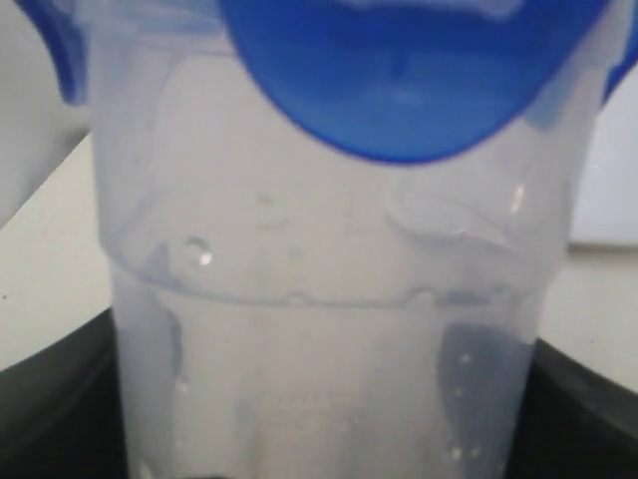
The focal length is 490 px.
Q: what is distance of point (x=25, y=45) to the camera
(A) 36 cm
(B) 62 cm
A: (A)
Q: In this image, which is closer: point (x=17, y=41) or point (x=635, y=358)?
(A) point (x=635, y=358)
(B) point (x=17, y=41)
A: (A)
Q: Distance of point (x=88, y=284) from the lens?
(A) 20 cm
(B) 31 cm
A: (B)
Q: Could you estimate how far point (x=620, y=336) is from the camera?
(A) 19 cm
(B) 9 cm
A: (A)
